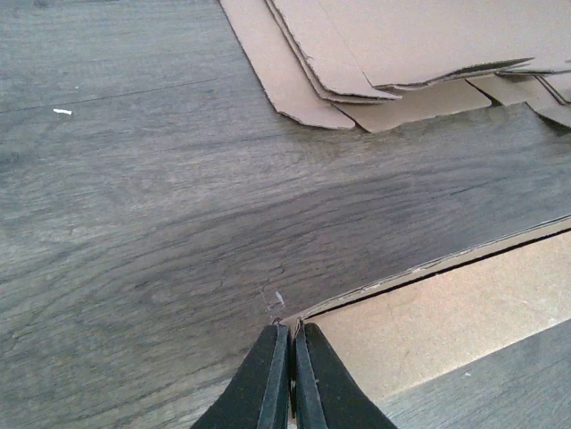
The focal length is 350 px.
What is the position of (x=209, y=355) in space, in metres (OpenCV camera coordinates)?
(-0.051, 0.087, 0.221)

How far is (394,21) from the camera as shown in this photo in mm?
428

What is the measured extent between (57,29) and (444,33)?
1.420 ft

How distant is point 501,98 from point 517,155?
0.225 ft

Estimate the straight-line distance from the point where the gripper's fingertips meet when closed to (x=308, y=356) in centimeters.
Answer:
2.4

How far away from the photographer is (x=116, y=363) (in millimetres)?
209

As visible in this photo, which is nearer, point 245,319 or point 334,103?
point 245,319

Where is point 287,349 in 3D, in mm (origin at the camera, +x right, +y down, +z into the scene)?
(0, 31, 81)

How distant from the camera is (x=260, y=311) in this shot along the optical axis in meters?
0.240

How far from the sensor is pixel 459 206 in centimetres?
31.7

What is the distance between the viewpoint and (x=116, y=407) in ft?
0.652

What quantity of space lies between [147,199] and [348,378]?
23.7 centimetres

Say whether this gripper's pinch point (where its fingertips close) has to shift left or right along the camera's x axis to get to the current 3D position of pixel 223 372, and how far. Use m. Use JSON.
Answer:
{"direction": "left", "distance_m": 0.042}

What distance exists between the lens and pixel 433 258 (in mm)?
285

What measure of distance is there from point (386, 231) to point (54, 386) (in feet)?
0.816

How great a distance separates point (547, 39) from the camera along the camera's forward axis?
1.554ft

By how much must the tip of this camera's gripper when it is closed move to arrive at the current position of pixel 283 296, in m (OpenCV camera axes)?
(-0.005, 0.021, 0.153)

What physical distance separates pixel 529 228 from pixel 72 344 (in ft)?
1.236

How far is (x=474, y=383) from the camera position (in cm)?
24.4

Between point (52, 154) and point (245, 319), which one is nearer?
point (245, 319)

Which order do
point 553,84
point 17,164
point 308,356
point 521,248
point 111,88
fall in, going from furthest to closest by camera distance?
1. point 553,84
2. point 111,88
3. point 17,164
4. point 521,248
5. point 308,356

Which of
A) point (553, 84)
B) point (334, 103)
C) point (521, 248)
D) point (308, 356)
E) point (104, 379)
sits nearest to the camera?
point (308, 356)

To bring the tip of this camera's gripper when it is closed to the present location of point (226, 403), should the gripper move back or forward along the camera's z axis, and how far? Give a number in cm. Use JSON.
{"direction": "back", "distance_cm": 4.0}

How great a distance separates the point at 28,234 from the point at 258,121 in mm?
198

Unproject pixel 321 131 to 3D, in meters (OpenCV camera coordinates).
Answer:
(0.031, -0.080, 0.328)

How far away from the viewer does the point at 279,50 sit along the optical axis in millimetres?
366

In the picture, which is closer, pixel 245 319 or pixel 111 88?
pixel 245 319
